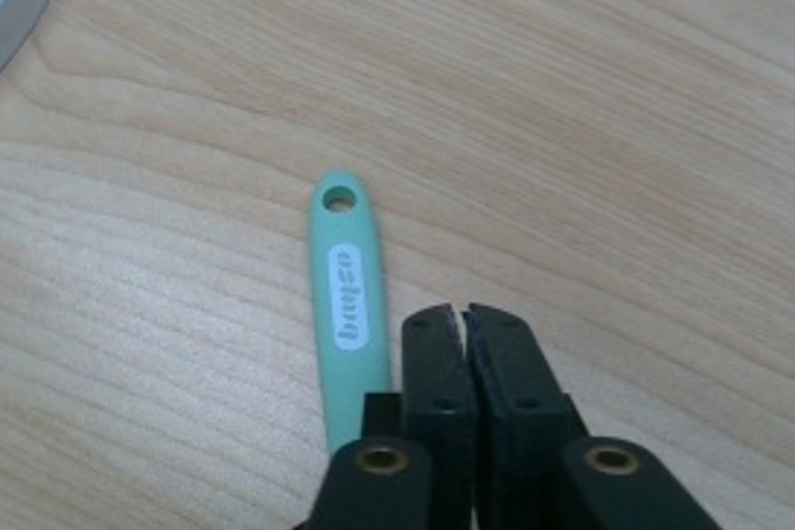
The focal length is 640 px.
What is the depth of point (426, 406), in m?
0.079
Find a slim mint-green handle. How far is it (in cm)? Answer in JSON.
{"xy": [345, 251], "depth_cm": 13.5}
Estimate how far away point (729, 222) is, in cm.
14.8
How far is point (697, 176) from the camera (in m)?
0.153
